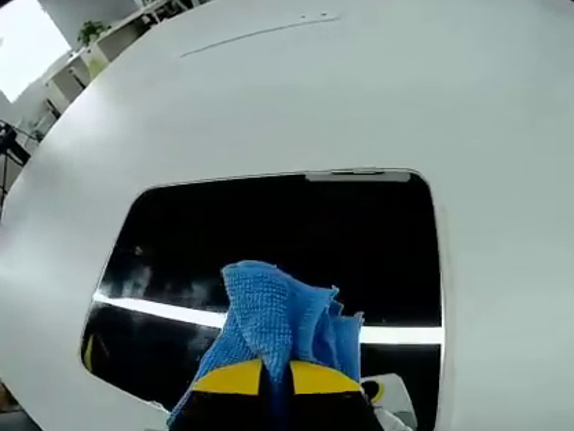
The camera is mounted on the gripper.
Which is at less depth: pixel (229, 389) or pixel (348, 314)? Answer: Pixel (229, 389)
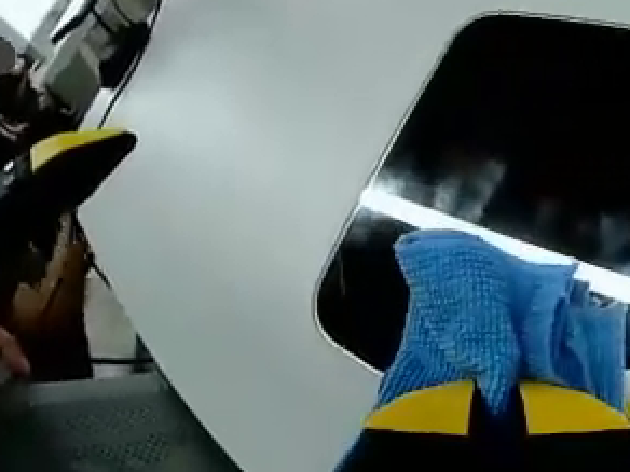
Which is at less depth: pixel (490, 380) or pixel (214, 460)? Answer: Pixel (490, 380)
